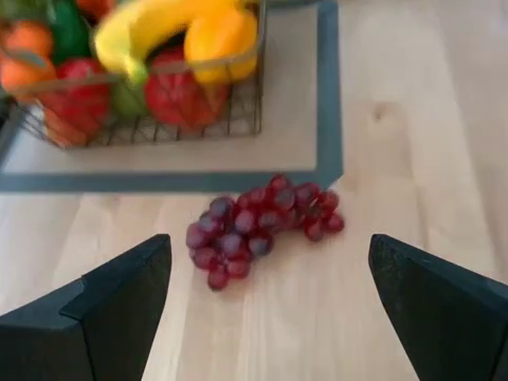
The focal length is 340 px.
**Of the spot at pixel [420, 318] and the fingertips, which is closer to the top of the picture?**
The fingertips.

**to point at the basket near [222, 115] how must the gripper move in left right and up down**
2.8 cm to the left; 0.8 cm up.

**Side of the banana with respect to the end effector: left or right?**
Left.

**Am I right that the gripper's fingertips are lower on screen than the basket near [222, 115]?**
Yes.

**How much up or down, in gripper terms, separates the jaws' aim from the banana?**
9.1 cm up.

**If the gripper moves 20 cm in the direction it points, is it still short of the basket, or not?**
Yes.

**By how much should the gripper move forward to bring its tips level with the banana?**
About 19.5 cm.

